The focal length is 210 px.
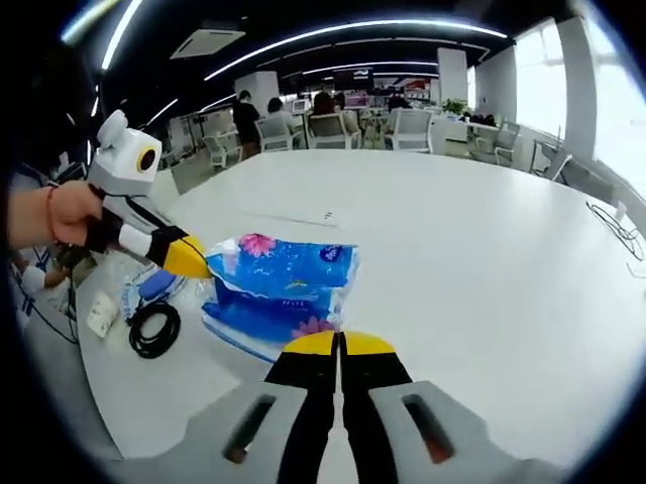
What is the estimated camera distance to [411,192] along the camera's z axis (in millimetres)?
496

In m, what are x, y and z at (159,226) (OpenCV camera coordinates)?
(-0.172, -0.008, 0.159)

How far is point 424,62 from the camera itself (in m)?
3.724

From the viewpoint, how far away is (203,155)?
4383 mm

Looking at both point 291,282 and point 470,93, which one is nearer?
point 291,282

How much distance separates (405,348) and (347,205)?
0.334 meters

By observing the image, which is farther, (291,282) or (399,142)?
(399,142)

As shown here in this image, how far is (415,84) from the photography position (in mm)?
4181

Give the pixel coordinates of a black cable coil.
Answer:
(151, 328)

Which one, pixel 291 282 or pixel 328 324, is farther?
pixel 291 282

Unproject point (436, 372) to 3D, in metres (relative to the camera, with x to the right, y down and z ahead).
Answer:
(0.105, 0.141, 0.166)

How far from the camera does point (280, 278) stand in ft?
0.553

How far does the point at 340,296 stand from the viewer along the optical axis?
0.139 metres

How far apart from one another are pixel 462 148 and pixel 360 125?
247.1 cm

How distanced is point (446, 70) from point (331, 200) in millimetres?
5752

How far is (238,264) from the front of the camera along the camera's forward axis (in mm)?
186

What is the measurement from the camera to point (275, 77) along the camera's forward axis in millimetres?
4634

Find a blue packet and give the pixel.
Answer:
(151, 287)

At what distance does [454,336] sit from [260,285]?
8.39 inches
